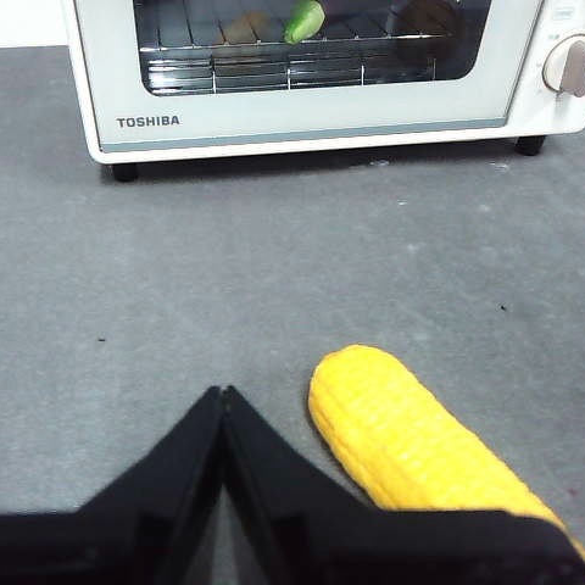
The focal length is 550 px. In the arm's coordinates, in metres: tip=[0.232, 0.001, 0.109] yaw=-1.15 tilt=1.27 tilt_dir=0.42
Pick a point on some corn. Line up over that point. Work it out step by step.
Corn: pixel (419, 452)
Where the gripper would land: below the picture
Gap right in the picture ≈ 0.064 m
Gap up in the picture ≈ 0.036 m
Picture right, in the arm's axes = (cos(yaw), sin(yaw)) = (cos(-1.15), sin(-1.15)) = (0.408, -0.913)
Picture up, in the arm's axes = (-sin(yaw), cos(yaw)) = (0.913, 0.408)
Move = gap right * picture right + gap up * picture up = 0.064 * (0.408, -0.913) + 0.036 * (0.913, 0.408) = (0.059, -0.044) m
Goal = tip + move = (0.232, 0.001) + (0.059, -0.044) = (0.291, -0.043) m
Length of the move = sqrt(0.059^2 + (-0.044)^2) = 0.074 m
Lined up already (within 0.02 m)? 0.074 >= 0.02, so no
